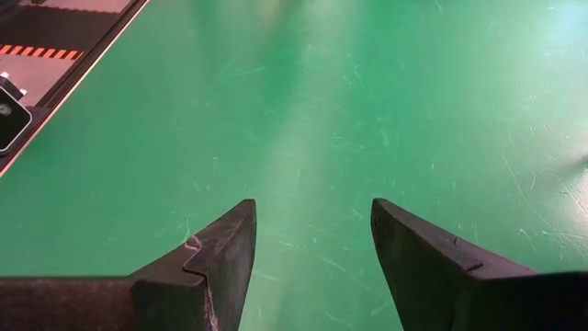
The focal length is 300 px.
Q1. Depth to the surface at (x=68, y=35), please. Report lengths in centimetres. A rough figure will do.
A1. Roughly 192 centimetres from the viewpoint.

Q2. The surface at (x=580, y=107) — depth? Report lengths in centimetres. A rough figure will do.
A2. Estimated at 30 centimetres.

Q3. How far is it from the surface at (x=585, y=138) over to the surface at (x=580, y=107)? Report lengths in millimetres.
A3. Close to 45 millimetres.

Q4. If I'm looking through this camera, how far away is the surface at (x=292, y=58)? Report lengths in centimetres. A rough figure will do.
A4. The camera is 33 centimetres from the surface at (x=292, y=58).

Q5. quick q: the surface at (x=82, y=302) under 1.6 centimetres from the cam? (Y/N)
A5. N

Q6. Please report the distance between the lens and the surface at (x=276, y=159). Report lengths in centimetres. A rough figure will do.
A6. The depth is 25 centimetres.

